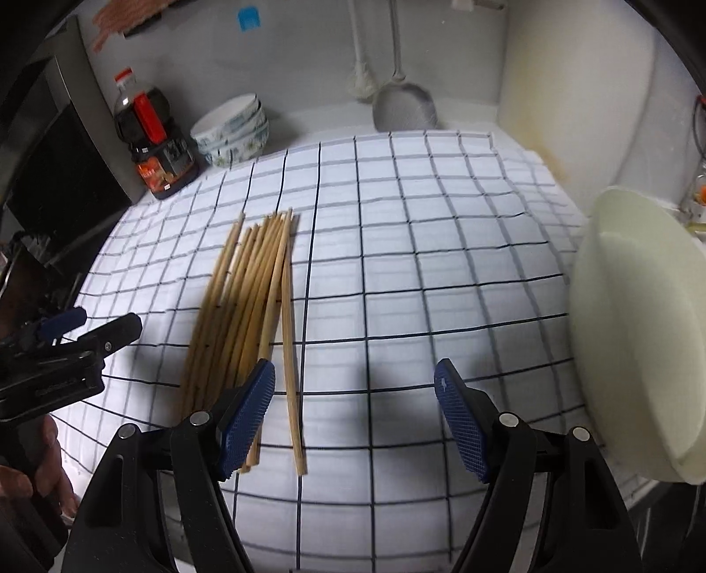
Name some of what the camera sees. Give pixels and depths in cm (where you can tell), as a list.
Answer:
- cream container [640,335]
- chopsticks [247,309]: 21.8 cm

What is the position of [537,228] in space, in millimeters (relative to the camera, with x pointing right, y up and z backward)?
(188, 74, -226)

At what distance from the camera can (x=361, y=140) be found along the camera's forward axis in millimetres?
314

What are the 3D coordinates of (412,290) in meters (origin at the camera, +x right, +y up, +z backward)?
(0.047, 0.007, -0.214)

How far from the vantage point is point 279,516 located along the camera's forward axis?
13.0 cm

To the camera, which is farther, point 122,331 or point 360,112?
point 360,112

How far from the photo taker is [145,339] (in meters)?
0.217

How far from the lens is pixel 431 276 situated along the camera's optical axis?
0.713 ft

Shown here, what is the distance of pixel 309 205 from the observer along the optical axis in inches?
11.16

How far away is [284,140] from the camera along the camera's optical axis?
15.73 inches

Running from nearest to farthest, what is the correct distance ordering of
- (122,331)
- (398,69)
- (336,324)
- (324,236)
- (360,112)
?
(122,331)
(336,324)
(324,236)
(398,69)
(360,112)

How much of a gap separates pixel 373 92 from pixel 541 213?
0.311 m

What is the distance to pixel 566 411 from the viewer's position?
0.140 m

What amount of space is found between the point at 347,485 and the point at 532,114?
0.498m

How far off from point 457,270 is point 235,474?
0.771 feet

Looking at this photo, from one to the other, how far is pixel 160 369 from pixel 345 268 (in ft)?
0.645

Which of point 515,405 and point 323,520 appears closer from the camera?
point 323,520

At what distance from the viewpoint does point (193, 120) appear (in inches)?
13.62
